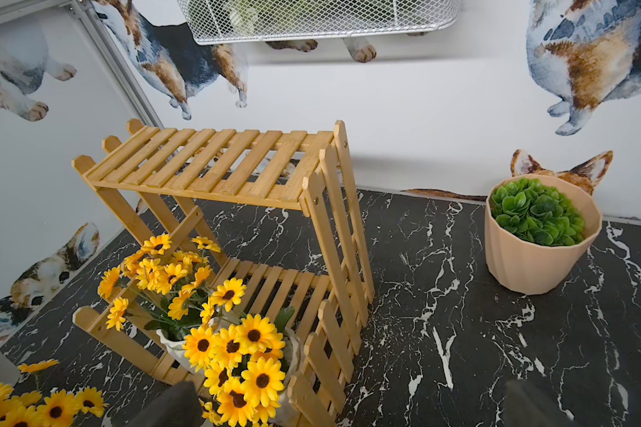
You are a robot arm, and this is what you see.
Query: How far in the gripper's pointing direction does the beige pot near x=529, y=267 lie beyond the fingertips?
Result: 28.4 cm
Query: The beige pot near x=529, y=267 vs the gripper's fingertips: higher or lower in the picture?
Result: higher
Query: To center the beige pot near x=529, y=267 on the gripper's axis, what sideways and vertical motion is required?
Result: 23.3 cm right / 15.5 cm down
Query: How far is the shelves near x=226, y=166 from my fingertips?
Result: 27.6 cm
